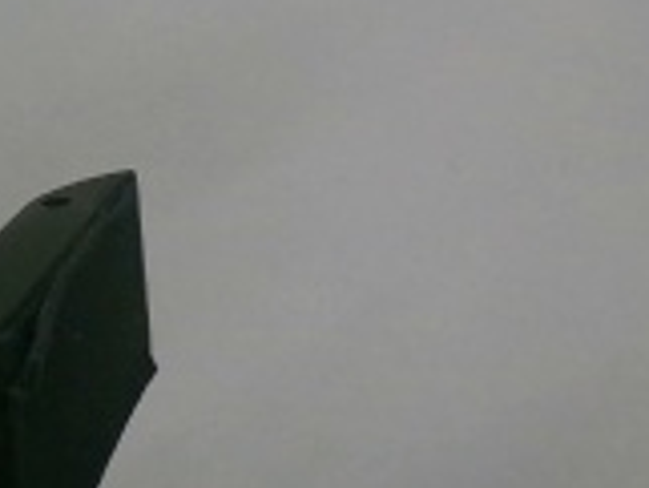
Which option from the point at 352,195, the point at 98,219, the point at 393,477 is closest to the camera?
the point at 98,219

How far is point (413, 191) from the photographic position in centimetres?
23.4

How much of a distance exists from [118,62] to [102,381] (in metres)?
0.148

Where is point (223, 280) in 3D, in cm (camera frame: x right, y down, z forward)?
(-2.4, 0.9, 21.1)

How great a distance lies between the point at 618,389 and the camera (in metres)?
0.234

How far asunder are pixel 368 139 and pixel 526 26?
0.070 meters

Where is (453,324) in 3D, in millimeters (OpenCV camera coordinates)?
(33, 21, 225)

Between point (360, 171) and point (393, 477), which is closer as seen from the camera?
point (393, 477)

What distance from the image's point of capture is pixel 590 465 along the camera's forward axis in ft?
0.737

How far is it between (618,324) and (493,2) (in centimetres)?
10.3

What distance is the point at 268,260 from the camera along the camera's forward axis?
0.708 ft

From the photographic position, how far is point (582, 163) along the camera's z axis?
0.835 ft

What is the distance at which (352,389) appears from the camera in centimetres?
21.2

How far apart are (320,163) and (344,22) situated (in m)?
0.044

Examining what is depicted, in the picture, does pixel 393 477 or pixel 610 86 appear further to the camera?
pixel 610 86

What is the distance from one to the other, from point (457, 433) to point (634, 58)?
138 millimetres

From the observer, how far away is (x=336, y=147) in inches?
9.10

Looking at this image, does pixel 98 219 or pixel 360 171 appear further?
pixel 360 171

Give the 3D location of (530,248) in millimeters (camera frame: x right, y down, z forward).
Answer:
(57, 1, 240)

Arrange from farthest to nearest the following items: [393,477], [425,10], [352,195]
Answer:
[425,10] > [352,195] > [393,477]

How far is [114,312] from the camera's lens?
0.090 m

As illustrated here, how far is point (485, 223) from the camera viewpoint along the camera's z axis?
238mm

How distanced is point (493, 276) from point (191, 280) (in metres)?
0.081
